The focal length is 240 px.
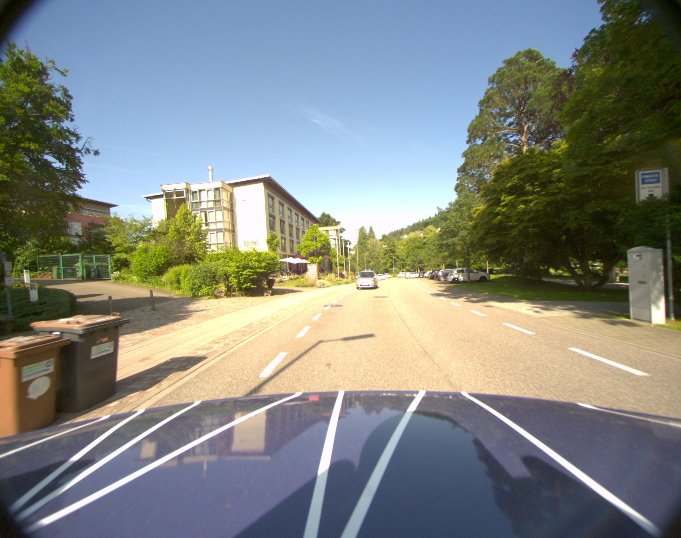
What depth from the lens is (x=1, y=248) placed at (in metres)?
10.4

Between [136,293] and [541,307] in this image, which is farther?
[136,293]

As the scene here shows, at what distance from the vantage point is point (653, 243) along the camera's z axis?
19.1 ft

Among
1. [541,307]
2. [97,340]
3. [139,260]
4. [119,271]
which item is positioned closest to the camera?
[97,340]

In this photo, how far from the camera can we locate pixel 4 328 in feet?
21.0

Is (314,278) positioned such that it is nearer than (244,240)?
Yes

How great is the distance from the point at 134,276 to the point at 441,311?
75.2 feet

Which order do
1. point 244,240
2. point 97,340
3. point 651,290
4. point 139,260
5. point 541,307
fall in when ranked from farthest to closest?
point 244,240
point 139,260
point 541,307
point 651,290
point 97,340

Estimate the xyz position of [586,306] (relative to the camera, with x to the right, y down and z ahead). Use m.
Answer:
(9.13, 1.31, 8.93)

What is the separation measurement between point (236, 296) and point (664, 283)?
1671 centimetres

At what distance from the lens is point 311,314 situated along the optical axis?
9137mm

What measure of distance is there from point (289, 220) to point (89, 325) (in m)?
36.8

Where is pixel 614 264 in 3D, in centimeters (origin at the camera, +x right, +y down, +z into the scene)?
(1490, -40, 1305)

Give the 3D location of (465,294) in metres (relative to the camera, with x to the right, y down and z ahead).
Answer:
(7.65, 1.38, 14.81)

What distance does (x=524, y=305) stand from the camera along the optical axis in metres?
9.35

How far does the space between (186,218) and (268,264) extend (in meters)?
12.6

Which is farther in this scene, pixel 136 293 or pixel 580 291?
pixel 136 293

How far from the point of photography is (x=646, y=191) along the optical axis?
18.0 ft

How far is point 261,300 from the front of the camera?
1399cm

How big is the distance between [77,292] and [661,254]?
85.3 feet

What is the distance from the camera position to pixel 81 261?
2019cm

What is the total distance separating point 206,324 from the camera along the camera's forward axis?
318 inches

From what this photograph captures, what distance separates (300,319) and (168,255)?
50.5 feet
